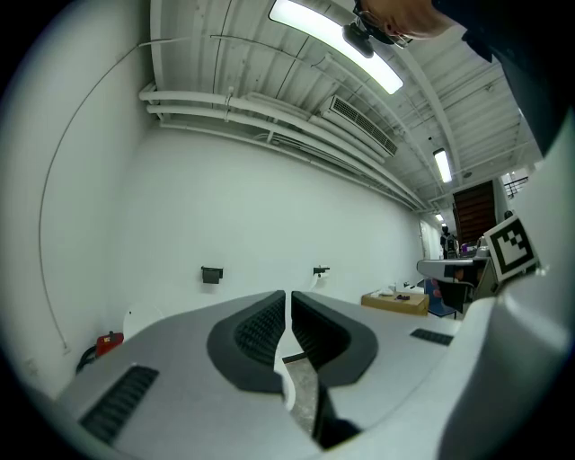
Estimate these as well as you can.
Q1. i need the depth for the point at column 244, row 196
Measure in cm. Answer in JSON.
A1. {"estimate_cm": 132.4}

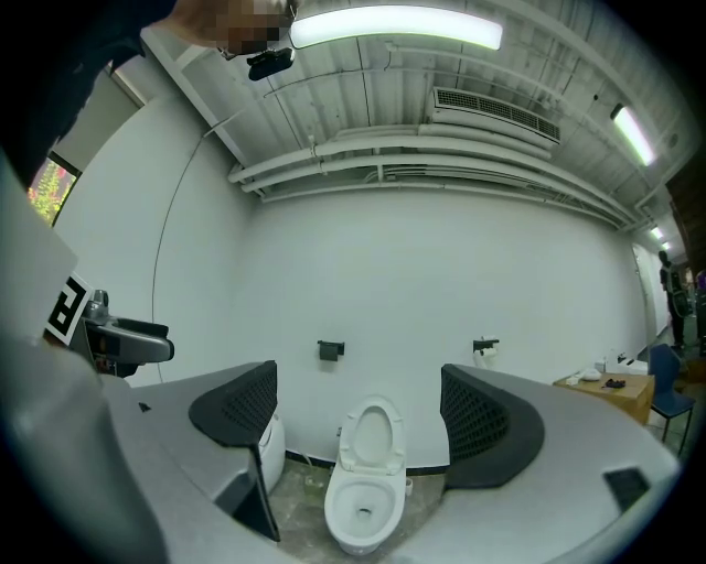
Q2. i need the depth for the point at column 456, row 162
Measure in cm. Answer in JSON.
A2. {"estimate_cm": 107.6}

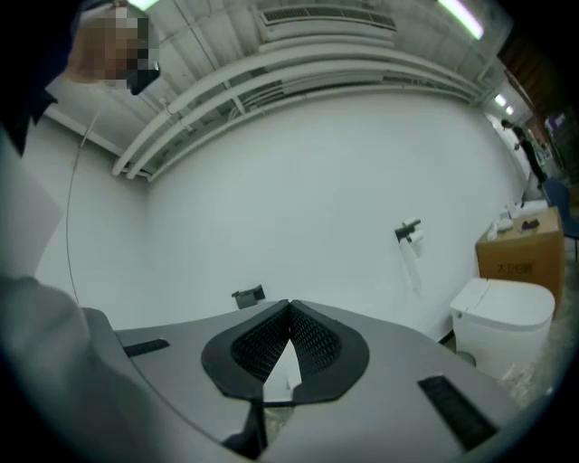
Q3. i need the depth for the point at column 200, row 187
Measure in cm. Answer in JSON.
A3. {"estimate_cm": 102.6}

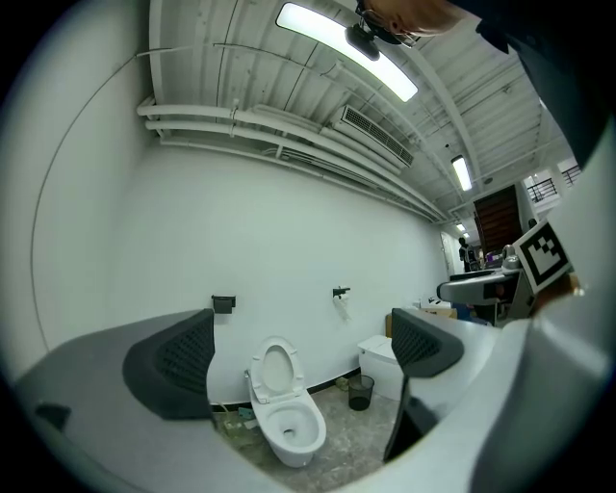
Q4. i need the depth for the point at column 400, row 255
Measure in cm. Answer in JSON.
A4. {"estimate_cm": 223.7}

